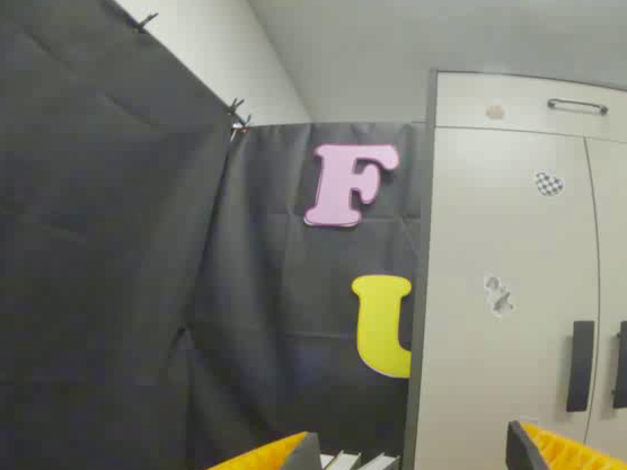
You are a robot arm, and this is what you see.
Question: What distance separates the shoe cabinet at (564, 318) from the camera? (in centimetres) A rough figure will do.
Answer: about 41 cm

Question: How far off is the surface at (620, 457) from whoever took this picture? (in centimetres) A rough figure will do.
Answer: about 29 cm

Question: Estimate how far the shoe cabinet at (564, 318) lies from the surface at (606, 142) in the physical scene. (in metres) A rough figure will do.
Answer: about 0.37 m

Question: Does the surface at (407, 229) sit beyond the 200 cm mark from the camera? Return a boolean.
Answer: false

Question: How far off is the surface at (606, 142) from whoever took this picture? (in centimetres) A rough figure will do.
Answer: about 46 cm

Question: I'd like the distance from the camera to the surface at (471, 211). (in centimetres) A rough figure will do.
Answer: about 50 cm

